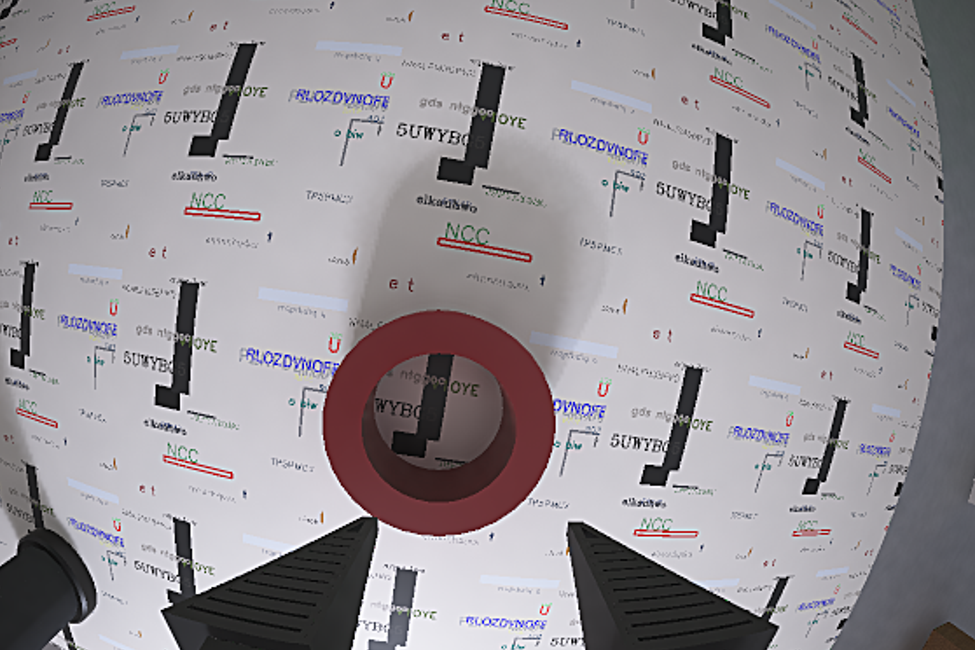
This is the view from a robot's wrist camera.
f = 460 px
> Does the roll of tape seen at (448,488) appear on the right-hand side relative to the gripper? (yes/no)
no
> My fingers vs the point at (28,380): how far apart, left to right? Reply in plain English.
Roughly 34.7cm to the left.
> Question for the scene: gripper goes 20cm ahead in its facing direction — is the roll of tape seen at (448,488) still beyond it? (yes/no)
no
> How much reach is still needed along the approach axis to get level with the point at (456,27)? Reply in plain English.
Estimated 17.6cm.
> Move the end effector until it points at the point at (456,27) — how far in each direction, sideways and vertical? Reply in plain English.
1.3cm to the left and 22.1cm up.
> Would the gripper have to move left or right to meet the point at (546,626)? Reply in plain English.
The point at (546,626)? right.
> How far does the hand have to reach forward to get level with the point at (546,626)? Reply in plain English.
That'd be 12.5cm.
